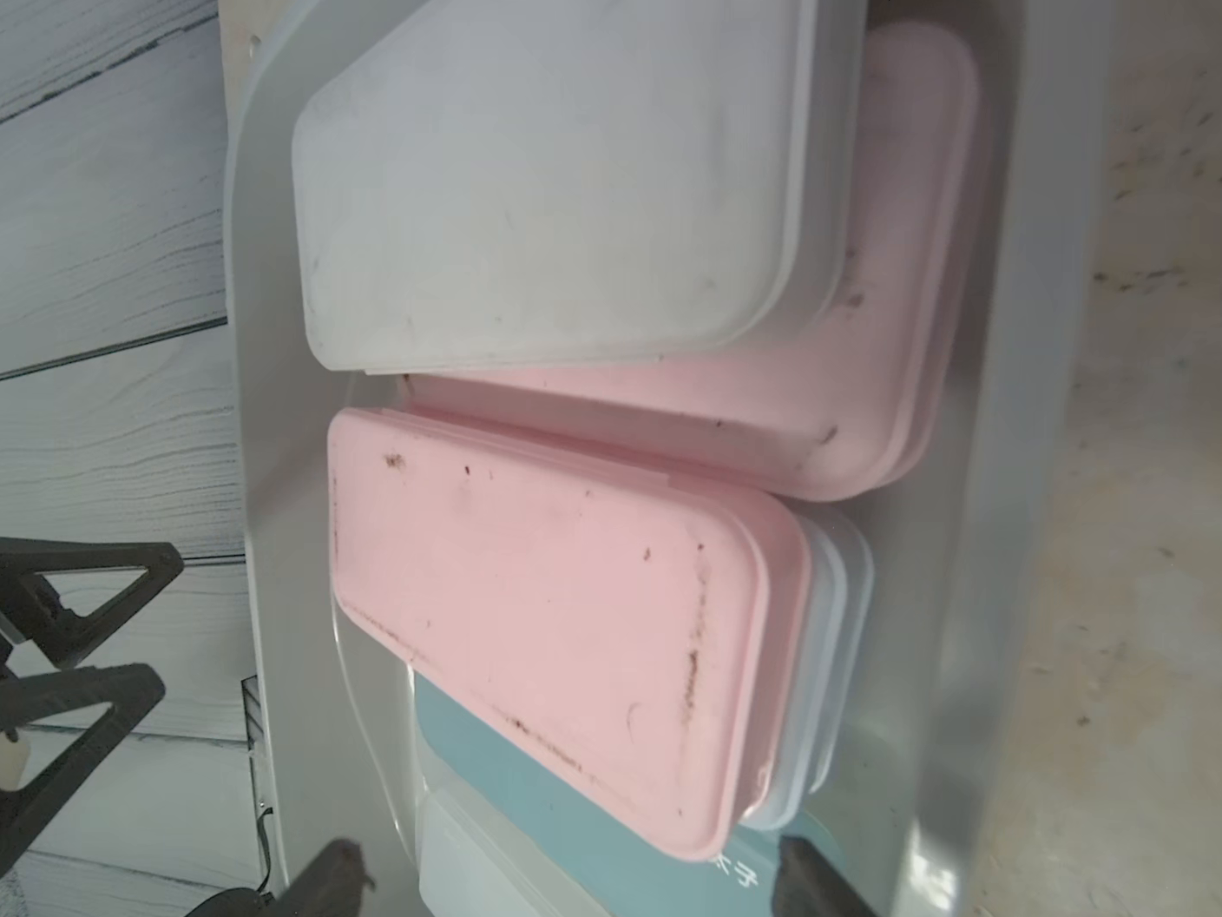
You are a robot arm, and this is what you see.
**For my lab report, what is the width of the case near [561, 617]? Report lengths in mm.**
It measures about 91 mm.

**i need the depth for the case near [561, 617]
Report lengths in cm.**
Approximately 17 cm.

